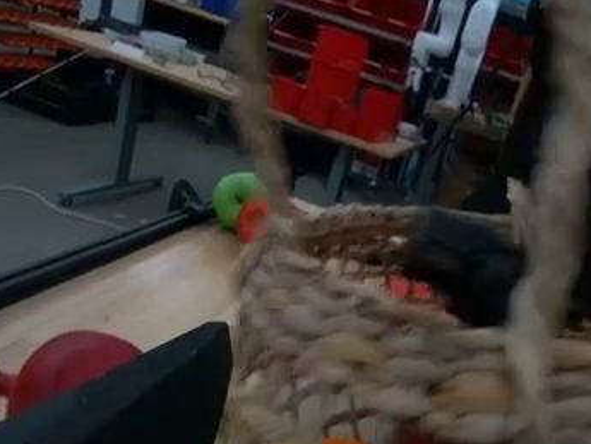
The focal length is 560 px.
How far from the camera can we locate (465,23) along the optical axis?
2280 millimetres

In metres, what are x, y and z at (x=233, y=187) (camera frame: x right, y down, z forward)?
(-0.076, -0.043, 0.737)

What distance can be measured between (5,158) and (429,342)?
3.742m

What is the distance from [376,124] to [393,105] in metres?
0.107

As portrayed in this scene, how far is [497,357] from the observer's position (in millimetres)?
151

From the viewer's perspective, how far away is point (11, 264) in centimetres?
236.6

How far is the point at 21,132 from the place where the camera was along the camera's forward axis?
4015 millimetres

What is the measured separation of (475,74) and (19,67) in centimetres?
375.2

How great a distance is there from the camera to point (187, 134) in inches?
195.89

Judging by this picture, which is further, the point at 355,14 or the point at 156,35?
the point at 355,14

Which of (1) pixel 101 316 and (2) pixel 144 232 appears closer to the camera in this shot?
(1) pixel 101 316

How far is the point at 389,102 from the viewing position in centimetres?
228.7

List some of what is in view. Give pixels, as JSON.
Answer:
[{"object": "thin loop handle", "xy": [557, 148]}]

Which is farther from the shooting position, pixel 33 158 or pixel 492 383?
pixel 33 158

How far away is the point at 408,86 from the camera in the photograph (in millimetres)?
2462

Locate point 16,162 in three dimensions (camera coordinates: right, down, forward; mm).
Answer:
(-1578, -335, 3473)

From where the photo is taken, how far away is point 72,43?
2.886 meters

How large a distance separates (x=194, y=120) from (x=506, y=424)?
5274 millimetres
